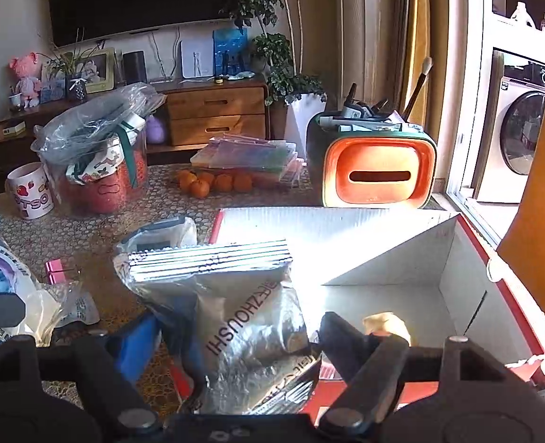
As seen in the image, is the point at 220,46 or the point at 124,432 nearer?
the point at 124,432

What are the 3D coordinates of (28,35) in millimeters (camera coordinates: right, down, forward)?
(-1523, -1223, 1621)

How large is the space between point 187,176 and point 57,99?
1826 millimetres

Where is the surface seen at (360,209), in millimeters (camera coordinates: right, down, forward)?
(96, -13, 374)

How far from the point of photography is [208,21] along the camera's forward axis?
172.4cm

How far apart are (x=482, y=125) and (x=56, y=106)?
7.644 feet

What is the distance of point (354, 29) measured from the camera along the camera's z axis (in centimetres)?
151.9

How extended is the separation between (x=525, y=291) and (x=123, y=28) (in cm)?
212.8

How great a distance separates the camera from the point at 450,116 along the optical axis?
57.89 inches

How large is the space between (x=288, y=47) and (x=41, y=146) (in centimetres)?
152.1

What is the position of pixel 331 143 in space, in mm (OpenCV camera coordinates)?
(82, -108, 476)

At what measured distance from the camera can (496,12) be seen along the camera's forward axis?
4.076ft

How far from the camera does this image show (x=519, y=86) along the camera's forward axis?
1.339 metres

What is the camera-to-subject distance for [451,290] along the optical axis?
0.374m

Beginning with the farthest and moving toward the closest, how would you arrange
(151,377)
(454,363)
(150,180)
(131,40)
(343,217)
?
(131,40)
(150,180)
(343,217)
(151,377)
(454,363)

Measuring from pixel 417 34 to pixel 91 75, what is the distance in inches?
71.73

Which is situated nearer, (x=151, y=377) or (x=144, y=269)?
(x=144, y=269)

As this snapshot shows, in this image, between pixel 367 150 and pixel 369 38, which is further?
pixel 369 38

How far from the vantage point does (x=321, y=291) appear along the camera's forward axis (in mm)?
414

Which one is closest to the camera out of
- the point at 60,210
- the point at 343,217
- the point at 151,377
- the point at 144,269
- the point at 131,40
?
the point at 144,269

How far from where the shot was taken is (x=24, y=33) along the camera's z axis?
1.610 meters

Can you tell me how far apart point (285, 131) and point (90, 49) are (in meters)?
1.295

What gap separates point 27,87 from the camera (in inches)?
69.31
